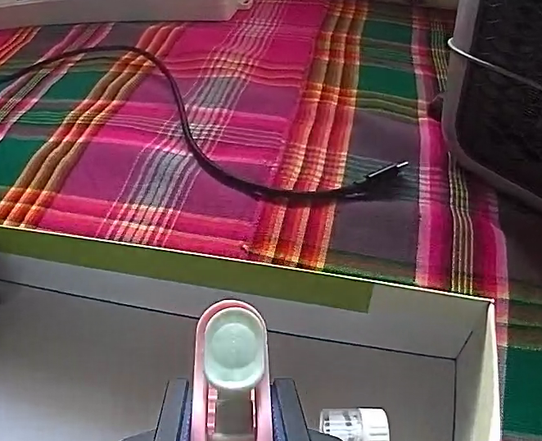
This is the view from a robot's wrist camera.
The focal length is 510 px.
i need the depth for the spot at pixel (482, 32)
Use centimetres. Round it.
18
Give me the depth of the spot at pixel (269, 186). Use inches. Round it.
9
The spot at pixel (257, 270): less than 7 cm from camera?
Nope
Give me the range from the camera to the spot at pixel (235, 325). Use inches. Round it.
5
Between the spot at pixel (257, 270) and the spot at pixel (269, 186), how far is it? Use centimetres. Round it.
8
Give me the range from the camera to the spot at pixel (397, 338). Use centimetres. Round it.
16
